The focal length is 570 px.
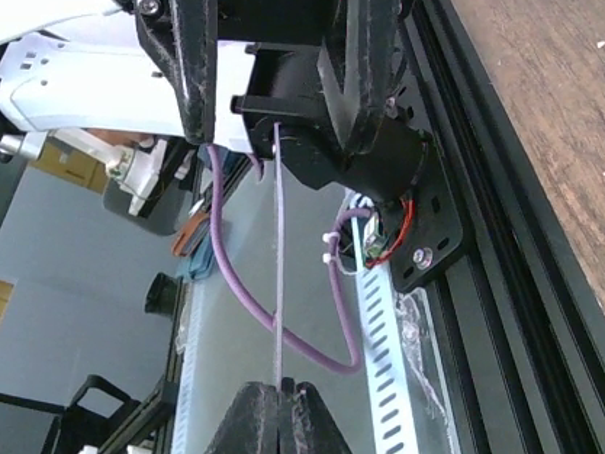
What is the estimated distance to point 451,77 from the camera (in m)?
0.464

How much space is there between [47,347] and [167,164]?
7.912ft

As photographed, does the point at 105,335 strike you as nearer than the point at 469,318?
No

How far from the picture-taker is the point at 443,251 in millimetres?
377

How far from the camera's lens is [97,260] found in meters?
3.654

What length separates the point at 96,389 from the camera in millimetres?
2645

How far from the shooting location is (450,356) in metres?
0.351

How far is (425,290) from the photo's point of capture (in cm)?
39.5

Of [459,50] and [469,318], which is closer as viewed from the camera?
[469,318]

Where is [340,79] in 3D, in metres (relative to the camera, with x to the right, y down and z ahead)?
(0.010, -0.039, 0.147)

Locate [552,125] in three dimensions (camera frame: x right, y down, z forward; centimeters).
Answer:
(15.1, -6.2, 34.9)

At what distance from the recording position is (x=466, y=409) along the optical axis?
32.4cm

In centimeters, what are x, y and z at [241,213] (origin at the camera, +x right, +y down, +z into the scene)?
(-8.6, -1.9, 78.9)

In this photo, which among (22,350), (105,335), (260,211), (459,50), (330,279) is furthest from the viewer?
(105,335)

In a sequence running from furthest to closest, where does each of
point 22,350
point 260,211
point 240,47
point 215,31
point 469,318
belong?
point 22,350
point 260,211
point 240,47
point 469,318
point 215,31

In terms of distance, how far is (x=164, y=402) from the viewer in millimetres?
739

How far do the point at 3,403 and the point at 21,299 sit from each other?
105.3 centimetres

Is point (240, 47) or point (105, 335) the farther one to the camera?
point (105, 335)

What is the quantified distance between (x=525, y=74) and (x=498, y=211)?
9.8 cm

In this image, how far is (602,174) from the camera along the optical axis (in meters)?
0.305

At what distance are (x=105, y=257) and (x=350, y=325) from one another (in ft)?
11.484

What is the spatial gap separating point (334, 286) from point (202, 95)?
15.11 inches

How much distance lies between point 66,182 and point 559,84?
154.36 inches
